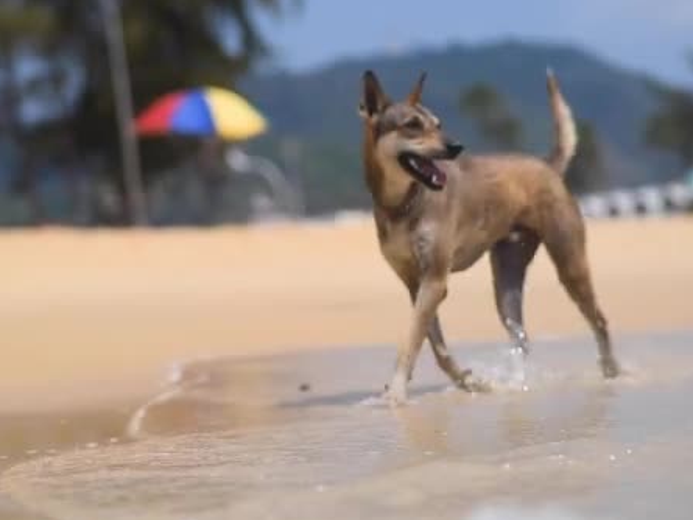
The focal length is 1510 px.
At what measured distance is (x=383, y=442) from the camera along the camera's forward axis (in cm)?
521

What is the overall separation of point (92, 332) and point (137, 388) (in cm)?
407

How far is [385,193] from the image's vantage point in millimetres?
7193

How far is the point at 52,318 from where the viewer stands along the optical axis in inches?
551

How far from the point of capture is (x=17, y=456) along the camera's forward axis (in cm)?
560

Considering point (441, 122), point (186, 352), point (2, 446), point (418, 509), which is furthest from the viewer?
point (186, 352)

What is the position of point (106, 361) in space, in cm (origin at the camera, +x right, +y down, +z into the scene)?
(-164, 70, 1026)

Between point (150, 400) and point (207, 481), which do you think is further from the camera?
point (150, 400)

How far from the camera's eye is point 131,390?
8442 millimetres

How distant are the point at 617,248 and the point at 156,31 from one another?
23.2 metres

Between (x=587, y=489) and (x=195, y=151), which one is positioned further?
(x=195, y=151)

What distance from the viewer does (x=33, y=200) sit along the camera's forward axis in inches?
1693

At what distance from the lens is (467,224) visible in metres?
7.64

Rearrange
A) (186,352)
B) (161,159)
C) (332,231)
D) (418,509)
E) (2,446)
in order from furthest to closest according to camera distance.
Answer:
(161,159) → (332,231) → (186,352) → (2,446) → (418,509)

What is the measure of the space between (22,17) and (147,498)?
36.4 m

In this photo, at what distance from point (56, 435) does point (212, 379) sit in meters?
2.55

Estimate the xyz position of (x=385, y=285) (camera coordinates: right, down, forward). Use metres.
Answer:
(0.46, 0.30, 17.90)

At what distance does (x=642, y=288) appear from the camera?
53.7 ft

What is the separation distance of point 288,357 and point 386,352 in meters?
0.70

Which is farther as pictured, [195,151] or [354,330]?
[195,151]

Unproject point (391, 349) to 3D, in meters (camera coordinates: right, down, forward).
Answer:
(0.32, 0.63, 10.60)

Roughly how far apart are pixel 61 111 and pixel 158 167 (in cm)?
327

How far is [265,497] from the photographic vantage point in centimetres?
407
